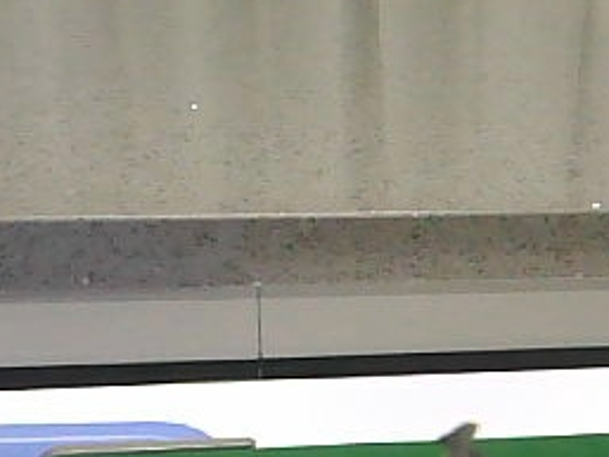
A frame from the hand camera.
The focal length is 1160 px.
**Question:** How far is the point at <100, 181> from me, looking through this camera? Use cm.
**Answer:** 63.5 centimetres

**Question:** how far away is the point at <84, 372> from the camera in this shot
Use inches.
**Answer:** 24.6 inches

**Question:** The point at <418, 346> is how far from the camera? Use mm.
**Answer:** 621 millimetres

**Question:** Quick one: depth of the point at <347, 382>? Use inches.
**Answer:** 24.2 inches

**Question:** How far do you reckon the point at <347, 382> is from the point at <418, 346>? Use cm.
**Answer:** 4.3 centimetres

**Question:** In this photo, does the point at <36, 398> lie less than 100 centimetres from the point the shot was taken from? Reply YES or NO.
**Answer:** YES

